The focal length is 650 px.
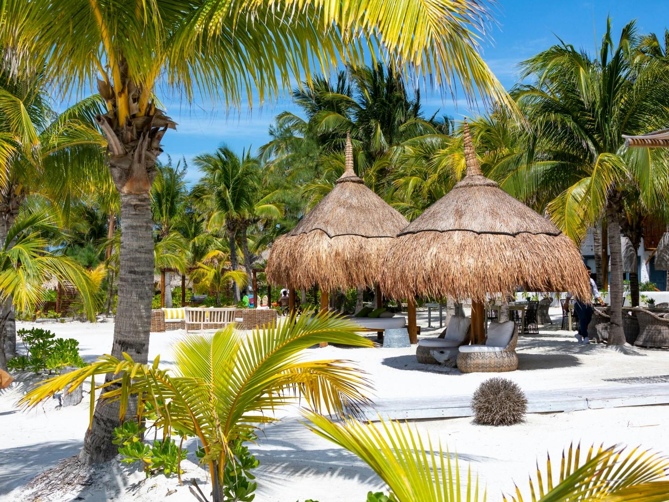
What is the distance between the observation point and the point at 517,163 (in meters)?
15.4

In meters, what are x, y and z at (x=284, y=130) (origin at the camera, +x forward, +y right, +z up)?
(32.66, -2.51, 6.02)

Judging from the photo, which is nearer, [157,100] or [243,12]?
[243,12]

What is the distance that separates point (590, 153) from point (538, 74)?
6.93ft

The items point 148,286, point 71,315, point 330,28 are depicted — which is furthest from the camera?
point 71,315

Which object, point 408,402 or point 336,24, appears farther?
point 408,402

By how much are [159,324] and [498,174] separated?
12452mm

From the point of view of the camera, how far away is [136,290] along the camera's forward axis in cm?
540

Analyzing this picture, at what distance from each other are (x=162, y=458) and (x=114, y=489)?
33.3 inches

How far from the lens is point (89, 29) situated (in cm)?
496

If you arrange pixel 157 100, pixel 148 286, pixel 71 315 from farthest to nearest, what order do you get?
pixel 71 315, pixel 157 100, pixel 148 286

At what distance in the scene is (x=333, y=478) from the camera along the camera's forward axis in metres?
5.10

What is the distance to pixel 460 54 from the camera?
392cm

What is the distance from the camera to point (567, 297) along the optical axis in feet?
61.3

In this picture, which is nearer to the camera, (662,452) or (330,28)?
(330,28)

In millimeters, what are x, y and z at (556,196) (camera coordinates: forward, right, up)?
(15933, 5330, 1296)

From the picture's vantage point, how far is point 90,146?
41.7 feet

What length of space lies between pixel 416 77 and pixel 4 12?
9.33 ft

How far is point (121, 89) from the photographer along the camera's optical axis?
533cm

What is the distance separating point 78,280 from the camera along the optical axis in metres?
9.03

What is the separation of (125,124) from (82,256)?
30016mm

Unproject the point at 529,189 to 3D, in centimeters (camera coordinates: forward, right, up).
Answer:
(1456, 427, 135)

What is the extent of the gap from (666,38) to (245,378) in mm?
26467
